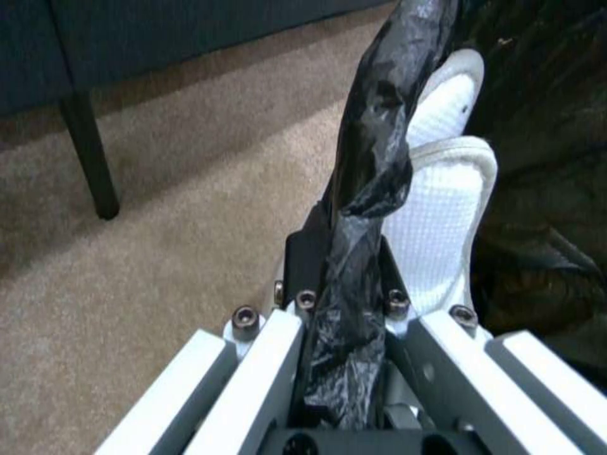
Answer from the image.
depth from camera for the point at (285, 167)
approximately 54.0 centimeters
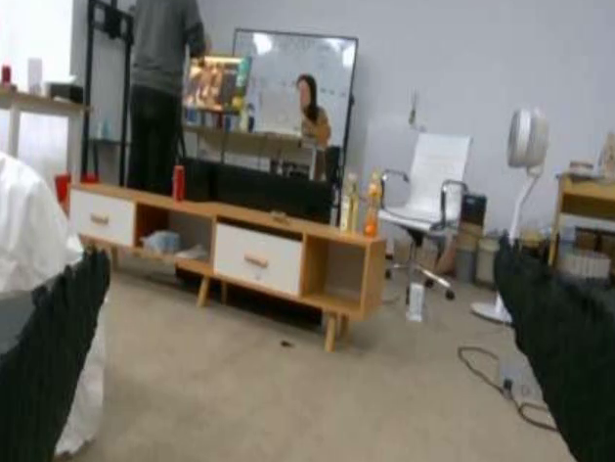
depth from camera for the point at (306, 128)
approximately 345.9 centimeters
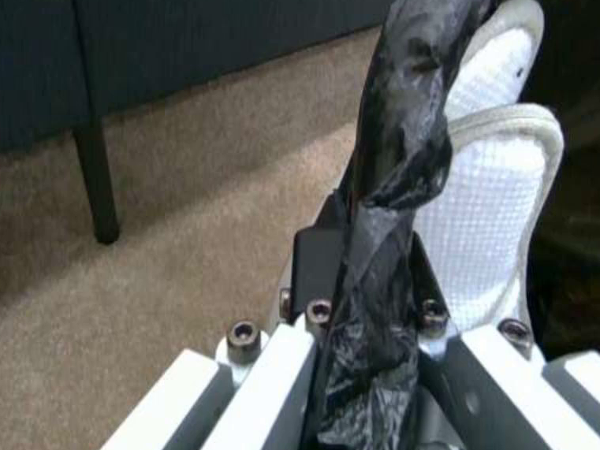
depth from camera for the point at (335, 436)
approximately 8.0 centimeters
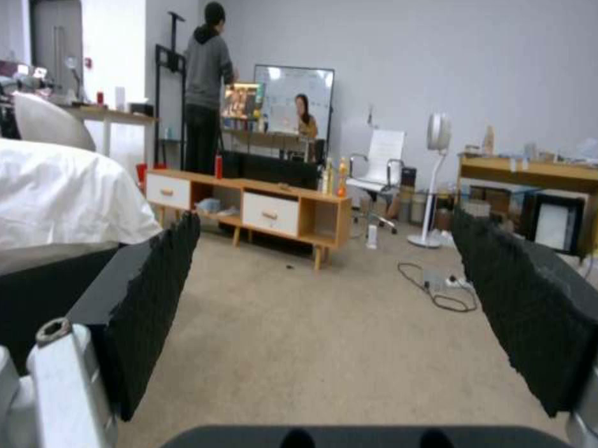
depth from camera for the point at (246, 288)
approximately 165.8 centimeters
